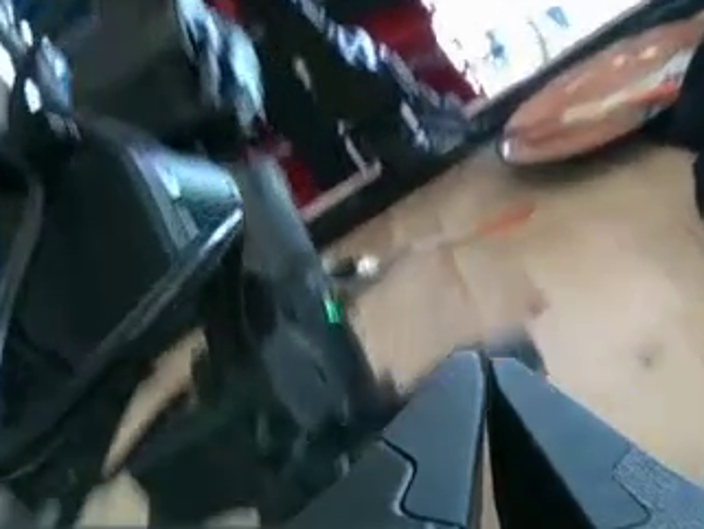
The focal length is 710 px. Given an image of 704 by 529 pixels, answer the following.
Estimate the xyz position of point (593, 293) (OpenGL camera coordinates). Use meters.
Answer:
(0.143, -0.017, -0.408)

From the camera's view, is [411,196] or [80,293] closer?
[80,293]

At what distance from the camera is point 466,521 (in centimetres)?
5.8

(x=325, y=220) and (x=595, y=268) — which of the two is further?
(x=325, y=220)

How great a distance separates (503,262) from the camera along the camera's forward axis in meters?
0.507

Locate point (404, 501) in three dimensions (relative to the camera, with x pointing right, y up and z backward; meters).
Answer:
(0.005, -0.021, -0.062)

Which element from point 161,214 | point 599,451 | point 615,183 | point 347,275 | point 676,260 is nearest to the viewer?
point 599,451

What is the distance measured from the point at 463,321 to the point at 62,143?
0.986 feet

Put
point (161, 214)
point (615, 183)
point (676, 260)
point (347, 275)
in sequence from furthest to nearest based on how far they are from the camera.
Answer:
point (347, 275) → point (615, 183) → point (676, 260) → point (161, 214)

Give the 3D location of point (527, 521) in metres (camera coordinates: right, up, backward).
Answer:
(0.020, -0.029, -0.077)

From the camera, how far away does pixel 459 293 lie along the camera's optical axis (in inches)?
20.03

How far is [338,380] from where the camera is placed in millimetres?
277

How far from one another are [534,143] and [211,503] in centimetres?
47.7

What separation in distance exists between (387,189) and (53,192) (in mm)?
549

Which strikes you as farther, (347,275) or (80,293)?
(347,275)

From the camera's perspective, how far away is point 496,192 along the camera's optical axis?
0.618 meters

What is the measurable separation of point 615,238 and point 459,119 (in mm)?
361

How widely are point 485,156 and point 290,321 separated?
49.0cm

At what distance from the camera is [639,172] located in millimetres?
493

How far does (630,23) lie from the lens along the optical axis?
77.1cm

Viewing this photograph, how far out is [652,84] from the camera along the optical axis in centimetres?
59.6

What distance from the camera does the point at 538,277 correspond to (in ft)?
1.510

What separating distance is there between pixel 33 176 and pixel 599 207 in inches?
14.65
